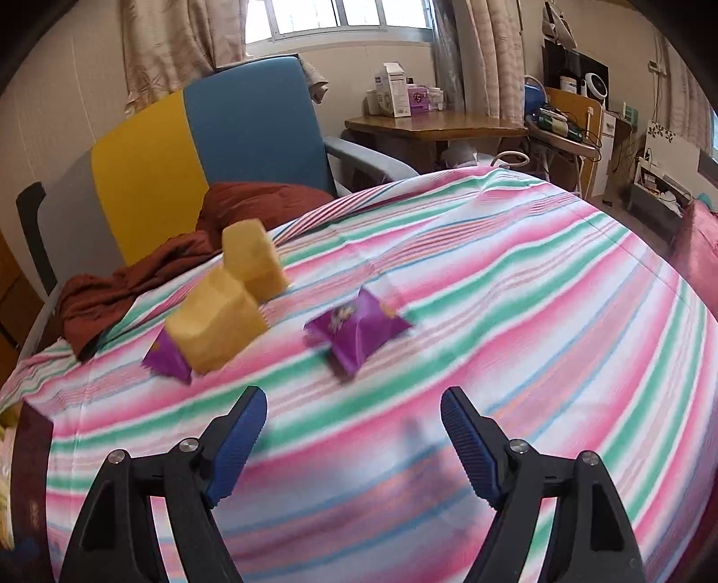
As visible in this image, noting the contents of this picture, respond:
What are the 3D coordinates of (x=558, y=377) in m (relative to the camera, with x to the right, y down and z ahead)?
(0.141, 0.043, 0.146)

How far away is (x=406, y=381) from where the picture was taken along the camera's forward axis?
0.17 metres

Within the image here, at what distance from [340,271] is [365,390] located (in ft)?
0.41

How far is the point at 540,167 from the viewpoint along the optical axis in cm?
108.8

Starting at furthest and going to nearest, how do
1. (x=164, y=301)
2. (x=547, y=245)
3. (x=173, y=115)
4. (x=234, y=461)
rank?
(x=173, y=115) → (x=164, y=301) → (x=547, y=245) → (x=234, y=461)

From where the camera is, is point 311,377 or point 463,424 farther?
point 311,377

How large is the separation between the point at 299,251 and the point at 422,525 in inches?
10.76

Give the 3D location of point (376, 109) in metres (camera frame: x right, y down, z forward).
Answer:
(0.100, -0.847, 0.907)

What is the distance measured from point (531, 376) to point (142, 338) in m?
0.36

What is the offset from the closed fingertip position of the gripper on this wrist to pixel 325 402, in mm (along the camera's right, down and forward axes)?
(-19, 21, 41)

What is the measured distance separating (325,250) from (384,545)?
0.873 ft

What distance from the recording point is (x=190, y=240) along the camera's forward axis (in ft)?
0.96

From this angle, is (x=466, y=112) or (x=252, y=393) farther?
(x=466, y=112)

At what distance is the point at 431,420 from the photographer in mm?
149

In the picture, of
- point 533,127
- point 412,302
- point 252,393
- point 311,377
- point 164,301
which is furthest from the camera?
point 533,127

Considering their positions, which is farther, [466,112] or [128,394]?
[466,112]

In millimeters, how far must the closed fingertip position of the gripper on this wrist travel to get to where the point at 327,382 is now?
55

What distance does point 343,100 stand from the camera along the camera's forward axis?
905mm

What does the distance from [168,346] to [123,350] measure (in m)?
0.12

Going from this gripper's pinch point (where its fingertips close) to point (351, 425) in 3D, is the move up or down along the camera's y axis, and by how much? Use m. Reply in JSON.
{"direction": "down", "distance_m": 0.031}

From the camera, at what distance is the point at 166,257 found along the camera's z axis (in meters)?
0.28

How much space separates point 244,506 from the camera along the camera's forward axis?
0.12 m

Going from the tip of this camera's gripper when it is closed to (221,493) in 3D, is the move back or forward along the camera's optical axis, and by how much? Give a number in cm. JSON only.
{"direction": "back", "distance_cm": 6.7}

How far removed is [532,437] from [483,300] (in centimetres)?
11.6

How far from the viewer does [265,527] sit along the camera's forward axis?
0.375 feet

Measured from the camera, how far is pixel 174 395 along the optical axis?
7.36 inches

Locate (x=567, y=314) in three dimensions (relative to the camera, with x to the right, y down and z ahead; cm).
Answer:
(17.9, 0.0, 17.9)
